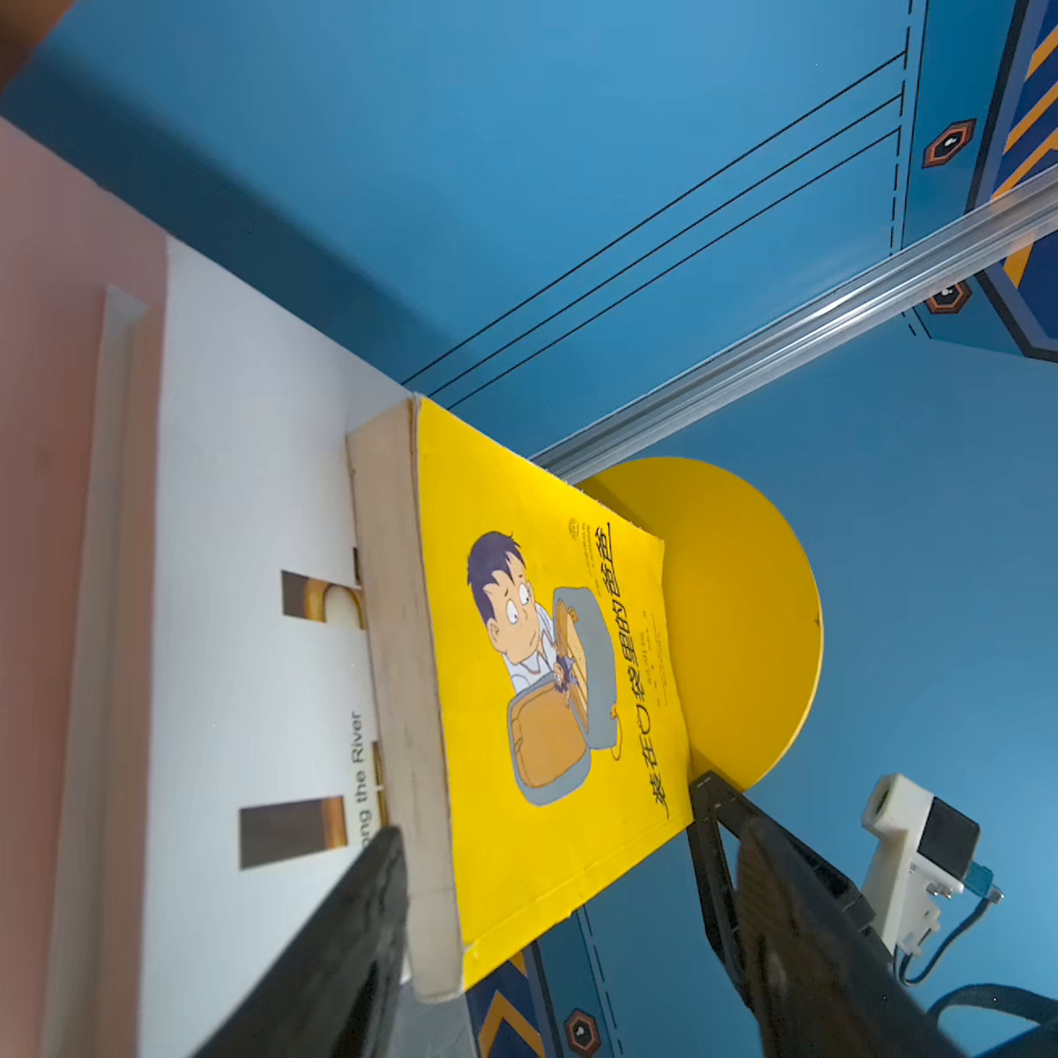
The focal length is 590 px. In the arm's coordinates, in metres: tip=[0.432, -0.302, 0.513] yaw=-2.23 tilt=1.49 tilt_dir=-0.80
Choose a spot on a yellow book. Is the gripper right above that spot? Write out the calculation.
Yellow book: at (513, 585)
Where the gripper would land: (283, 955)
Gap right in the image ~ 0.025 m
Gap up in the image ~ 0.107 m
Image right, in the arm's axes = (cos(yaw), sin(yaw)) = (cos(-2.23), sin(-2.23)) = (-0.612, -0.790)
Image up, in the arm's axes = (-sin(yaw), cos(yaw)) = (0.790, -0.612)
Move = gap right * image right + gap up * image up = 0.025 * (-0.612, -0.790) + 0.107 * (0.790, -0.612) = (0.069, -0.085) m
New position = tip + move = (0.432, -0.302) + (0.069, -0.085) = (0.501, -0.387) m
Length of the move = sqrt(0.069**2 + (-0.085)**2) = 0.109 m
Lined up (within 0.02 m)? 0.109 >= 0.02, so no
